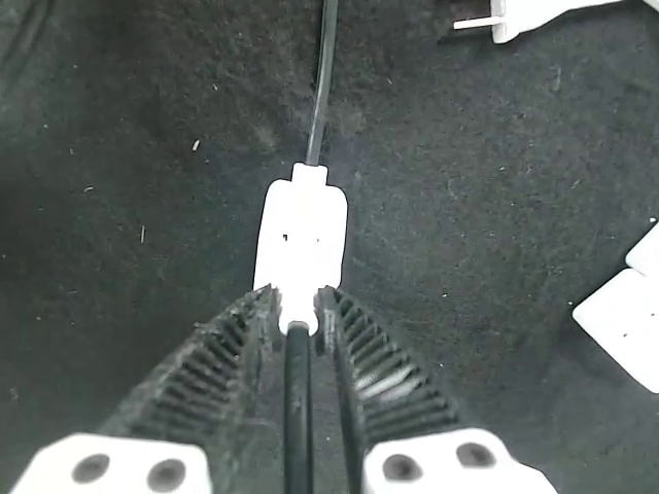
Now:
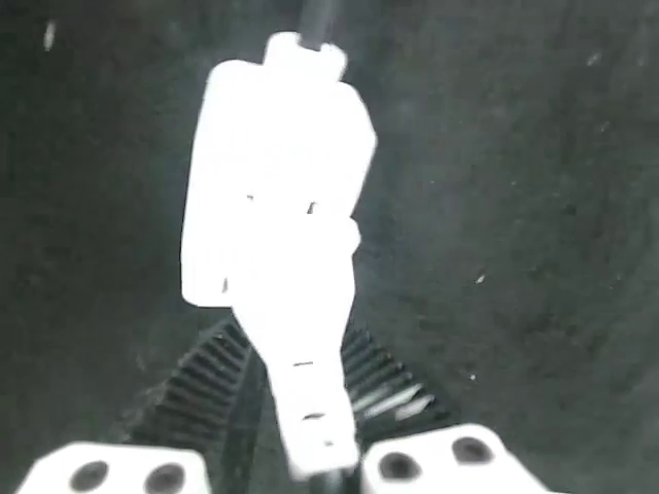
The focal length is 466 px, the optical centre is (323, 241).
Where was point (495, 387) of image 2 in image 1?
[456, 373]
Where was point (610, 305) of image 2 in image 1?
[526, 315]
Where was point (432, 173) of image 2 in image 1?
[413, 228]
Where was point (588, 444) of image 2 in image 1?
[522, 418]
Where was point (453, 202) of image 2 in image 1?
[426, 246]
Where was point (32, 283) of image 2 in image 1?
[150, 293]
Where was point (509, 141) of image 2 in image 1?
[458, 210]
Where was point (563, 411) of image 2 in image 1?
[502, 392]
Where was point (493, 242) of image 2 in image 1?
[451, 272]
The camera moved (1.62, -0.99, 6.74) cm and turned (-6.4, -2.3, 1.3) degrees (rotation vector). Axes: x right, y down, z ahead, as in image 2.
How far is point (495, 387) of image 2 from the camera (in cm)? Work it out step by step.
In image 1: (456, 373)
Lens distortion: small
Corrected for the turn = (456, 373) rotated by (6.4, 2.3, -1.3) degrees = (475, 316)
Parallax in y = 316 - 387 = -71 px
Pixels from centre = 316 - 241 = 75 px
Depth = (focal length * move down - pixels from centre * move ahead) / parallax = (466 * (-0.99) - 75 * 6.74) / (-71) = (-461.34 - 505.5) / (-71) = -966.84 / (-71) = 13.6 cm
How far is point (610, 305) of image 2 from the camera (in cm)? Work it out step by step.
In image 1: (526, 315)
Lens distortion: small
Corrected for the turn = (526, 315) rotated by (6.4, 2.3, -1.3) degrees = (547, 258)
Parallax in x = 547 - 610 = -63 px
Pixels from centre = 547 - 323 = 224 px
Depth = (focal length * move right - pixels from centre * move ahead) / parallax = (466 * 1.62 - 224 * 6.74) / (-63) = (754.92 - 1509.76) / (-63) = -754.84 / (-63) = 12.0 cm
